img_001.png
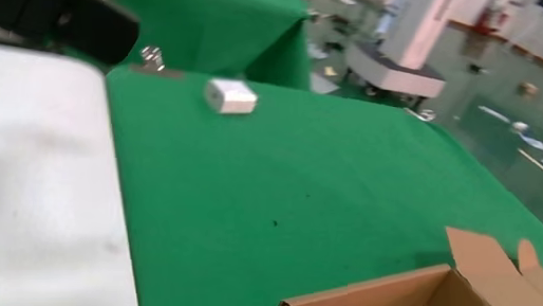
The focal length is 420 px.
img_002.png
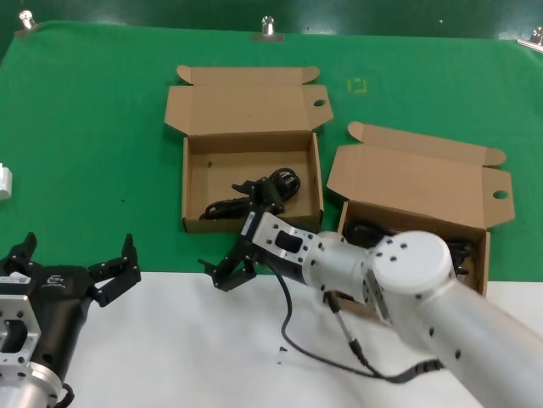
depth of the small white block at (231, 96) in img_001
54.2 centimetres
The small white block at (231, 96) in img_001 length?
7.1 centimetres
